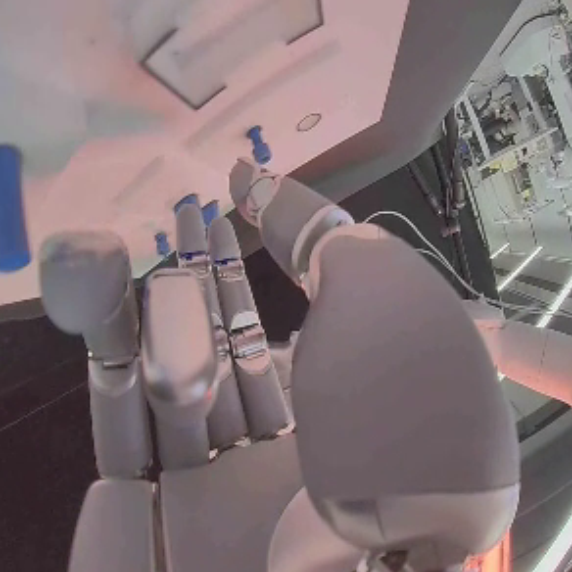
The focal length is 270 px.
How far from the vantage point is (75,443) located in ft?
1.722

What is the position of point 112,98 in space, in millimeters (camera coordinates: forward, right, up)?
(93, -78, 66)

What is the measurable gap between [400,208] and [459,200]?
0.550 ft

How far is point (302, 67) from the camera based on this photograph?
0.138 meters

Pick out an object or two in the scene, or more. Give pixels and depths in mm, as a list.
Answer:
- board [71,165]: 109 mm

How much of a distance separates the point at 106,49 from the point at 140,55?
0.019m

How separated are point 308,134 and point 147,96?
0.506ft

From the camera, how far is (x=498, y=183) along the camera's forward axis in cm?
294.6

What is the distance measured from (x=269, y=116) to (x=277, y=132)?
1.00 inches

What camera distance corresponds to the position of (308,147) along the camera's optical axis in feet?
0.843

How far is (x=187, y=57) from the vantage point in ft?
0.258

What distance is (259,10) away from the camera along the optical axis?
0.075 metres

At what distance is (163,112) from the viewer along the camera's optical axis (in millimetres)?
120

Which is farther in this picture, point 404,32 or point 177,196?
point 177,196

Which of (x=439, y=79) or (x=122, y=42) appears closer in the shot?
(x=122, y=42)

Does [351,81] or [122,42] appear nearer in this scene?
[122,42]

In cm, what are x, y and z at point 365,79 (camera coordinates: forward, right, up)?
(18.0, 6.2, 13.2)

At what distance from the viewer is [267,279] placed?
77.3cm
